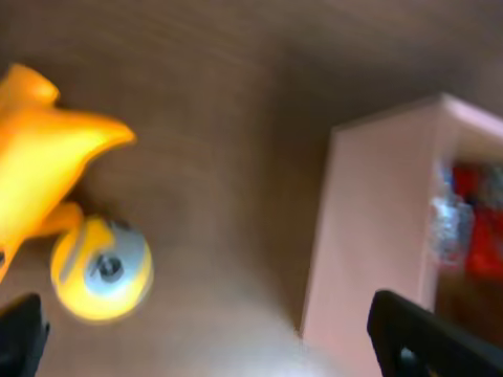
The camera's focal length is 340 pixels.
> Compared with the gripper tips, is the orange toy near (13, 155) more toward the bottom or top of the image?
Top
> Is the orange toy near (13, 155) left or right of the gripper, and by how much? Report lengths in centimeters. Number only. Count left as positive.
+9.2
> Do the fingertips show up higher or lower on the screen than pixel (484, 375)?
Higher
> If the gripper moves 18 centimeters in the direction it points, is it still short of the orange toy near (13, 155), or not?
No
